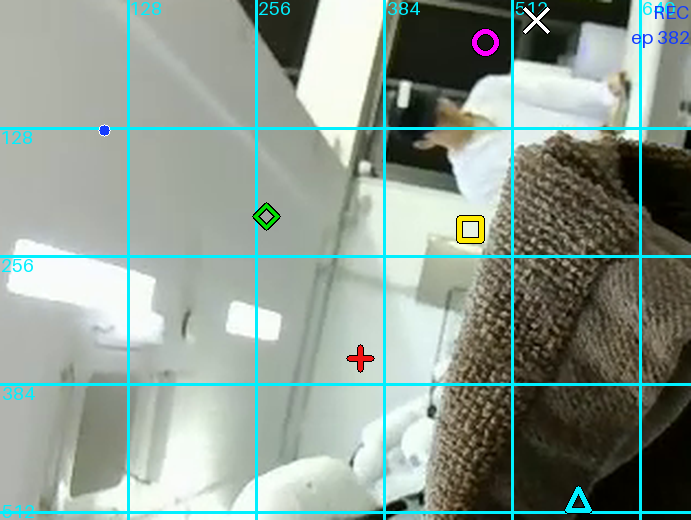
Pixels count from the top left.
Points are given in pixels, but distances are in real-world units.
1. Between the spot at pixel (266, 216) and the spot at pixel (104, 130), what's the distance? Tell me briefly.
That's roughly 2.03 metres.
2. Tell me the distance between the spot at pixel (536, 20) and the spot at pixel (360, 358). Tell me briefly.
Around 3.16 metres, point to point.
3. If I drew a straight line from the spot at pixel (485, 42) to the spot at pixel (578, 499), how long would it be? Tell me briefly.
Around 6.83 metres.
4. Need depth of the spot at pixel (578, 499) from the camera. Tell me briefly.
Looks like 0.11 metres.
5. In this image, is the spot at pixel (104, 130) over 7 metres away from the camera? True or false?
False.
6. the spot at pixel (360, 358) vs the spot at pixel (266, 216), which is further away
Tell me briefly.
The spot at pixel (360, 358), I'd say.
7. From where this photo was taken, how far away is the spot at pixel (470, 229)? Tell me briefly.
6.26 metres or so.
